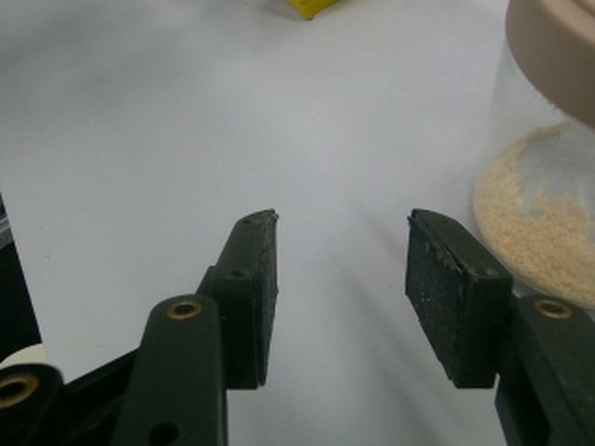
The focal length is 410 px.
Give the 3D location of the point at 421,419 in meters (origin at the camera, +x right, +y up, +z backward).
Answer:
(0.038, -0.061, -0.123)

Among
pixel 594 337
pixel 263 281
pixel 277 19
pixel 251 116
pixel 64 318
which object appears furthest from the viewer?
pixel 277 19

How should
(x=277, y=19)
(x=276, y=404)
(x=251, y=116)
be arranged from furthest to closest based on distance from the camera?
(x=277, y=19)
(x=251, y=116)
(x=276, y=404)

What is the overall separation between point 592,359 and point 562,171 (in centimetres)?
12.1

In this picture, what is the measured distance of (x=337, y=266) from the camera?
0.157 m

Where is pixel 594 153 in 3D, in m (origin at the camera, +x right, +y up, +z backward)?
(0.114, 0.027, -0.151)

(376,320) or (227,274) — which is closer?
(227,274)

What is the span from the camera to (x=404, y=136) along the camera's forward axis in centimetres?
18.2

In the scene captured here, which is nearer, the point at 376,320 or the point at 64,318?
the point at 376,320

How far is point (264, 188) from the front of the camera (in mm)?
186

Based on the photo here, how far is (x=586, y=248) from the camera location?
13.6 cm

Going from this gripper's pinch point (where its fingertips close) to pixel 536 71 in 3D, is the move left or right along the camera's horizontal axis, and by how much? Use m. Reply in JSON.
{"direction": "right", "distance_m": 0.036}

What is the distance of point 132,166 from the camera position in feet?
0.714

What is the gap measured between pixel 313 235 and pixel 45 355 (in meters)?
0.124

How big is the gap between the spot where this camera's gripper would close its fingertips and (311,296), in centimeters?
4.7

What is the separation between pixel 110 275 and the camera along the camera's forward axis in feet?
0.604

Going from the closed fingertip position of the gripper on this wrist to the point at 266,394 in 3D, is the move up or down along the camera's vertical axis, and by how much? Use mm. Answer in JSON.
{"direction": "down", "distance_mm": 53}

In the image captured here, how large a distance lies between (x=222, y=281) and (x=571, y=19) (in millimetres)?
77

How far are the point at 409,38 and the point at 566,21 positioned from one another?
160 mm

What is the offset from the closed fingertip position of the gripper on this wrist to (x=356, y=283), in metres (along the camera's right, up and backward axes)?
(0.009, -0.016, -0.040)

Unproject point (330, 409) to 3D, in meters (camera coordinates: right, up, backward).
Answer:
(0.011, -0.061, -0.131)

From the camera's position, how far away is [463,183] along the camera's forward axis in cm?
16.2

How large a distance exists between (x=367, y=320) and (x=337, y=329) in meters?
0.011

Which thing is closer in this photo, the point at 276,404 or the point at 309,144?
the point at 276,404

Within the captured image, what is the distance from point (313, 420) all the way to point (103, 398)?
3.34 inches

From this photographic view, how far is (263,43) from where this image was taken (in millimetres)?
244

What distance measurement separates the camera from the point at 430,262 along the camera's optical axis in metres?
0.085
